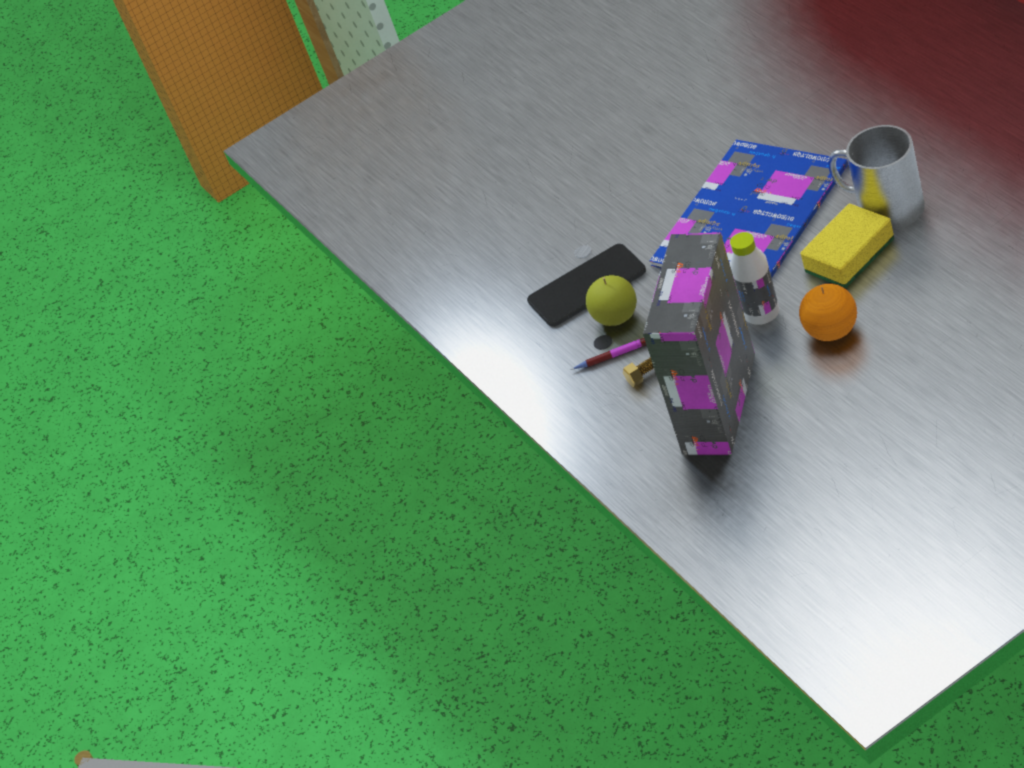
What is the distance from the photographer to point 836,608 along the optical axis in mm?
2681

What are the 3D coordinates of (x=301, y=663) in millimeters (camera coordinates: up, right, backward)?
(-446, -336, -3810)

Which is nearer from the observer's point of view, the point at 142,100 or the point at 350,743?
the point at 350,743

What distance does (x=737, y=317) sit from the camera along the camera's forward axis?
2.920m

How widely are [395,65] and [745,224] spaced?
739mm

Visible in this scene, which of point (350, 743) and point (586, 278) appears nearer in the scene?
point (586, 278)

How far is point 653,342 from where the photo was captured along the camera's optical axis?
2774mm

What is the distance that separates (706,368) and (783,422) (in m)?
0.166

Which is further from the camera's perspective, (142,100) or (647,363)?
(142,100)

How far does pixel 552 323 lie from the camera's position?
3.129m

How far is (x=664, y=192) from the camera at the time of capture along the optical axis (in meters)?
3.264

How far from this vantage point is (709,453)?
2896mm

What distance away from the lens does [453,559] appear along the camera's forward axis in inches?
152.70

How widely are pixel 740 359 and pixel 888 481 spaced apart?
0.841 feet

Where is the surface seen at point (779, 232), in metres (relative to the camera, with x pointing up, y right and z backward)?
(0.199, 0.350, -3.130)

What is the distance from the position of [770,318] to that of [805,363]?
0.095m

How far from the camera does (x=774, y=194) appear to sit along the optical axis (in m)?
3.185
